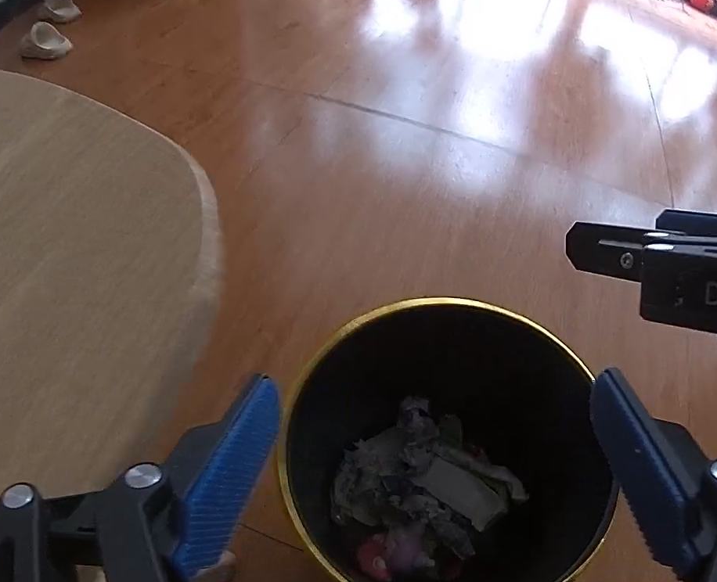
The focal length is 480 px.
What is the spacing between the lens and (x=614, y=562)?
1.497ft

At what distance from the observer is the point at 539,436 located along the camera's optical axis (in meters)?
0.419

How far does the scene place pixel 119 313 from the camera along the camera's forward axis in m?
0.142

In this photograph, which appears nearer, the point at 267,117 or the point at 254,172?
the point at 254,172

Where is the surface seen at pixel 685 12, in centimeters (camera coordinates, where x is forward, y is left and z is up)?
(186.2, -176.1, 153.3)

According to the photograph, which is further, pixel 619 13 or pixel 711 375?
pixel 619 13

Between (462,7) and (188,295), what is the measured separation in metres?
1.620

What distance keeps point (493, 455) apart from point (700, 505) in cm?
46.2

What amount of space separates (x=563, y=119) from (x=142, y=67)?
1076 mm

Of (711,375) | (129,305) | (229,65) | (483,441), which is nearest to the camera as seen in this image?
(129,305)

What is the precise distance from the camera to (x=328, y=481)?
0.466m

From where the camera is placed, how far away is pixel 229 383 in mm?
599

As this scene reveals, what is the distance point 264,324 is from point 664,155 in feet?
3.257

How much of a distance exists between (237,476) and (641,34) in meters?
2.099

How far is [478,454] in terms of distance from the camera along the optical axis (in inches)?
18.75

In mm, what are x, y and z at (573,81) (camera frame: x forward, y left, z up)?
(1140, -582, 578)

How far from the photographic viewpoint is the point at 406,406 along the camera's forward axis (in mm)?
478

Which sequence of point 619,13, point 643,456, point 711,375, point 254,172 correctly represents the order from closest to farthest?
1. point 643,456
2. point 711,375
3. point 254,172
4. point 619,13

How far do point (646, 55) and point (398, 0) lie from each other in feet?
3.007

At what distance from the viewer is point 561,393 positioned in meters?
0.371

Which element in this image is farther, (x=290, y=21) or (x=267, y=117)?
(x=290, y=21)

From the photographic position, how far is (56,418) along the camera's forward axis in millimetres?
120

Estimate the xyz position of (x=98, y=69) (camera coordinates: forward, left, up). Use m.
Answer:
(1.074, 0.736, 0.575)
